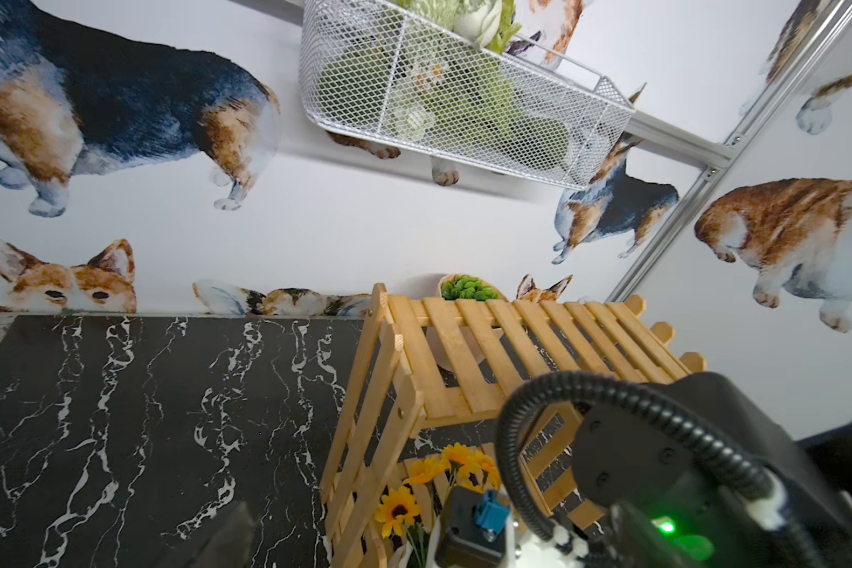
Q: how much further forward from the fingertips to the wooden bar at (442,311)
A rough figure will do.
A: Around 18 centimeters.
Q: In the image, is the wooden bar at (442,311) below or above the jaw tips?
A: Above.
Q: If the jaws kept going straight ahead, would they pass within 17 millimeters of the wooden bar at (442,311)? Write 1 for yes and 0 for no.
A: 0
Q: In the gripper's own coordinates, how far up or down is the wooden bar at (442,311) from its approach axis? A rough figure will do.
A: Down: 3 centimeters.
